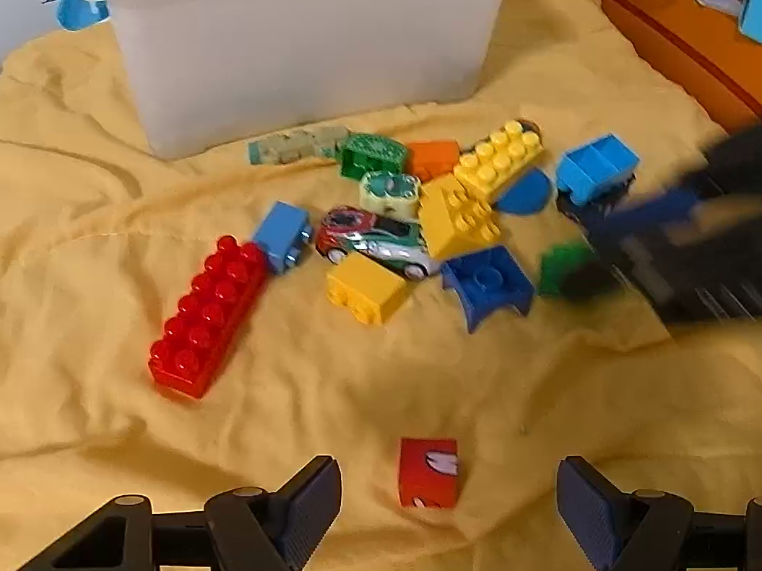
Counting sideways only, which of the small red printed brick @ (x=427, y=474) or the long red brick @ (x=206, y=316) sits farther from the right side of the frame?
Answer: the long red brick
If every pixel's x is replaced by image width minus x, does the dark blue arch then sit to the left or right of the long red brick @ (x=206, y=316)?
Answer: left
If this photo were printed and then turned round through a full circle, which side would the green brick @ (x=560, y=265) be on, right or left?
Answer: right
Is a leftward move in the image the correct choice for getting from the green brick @ (x=560, y=265) to the toy car?
Answer: yes
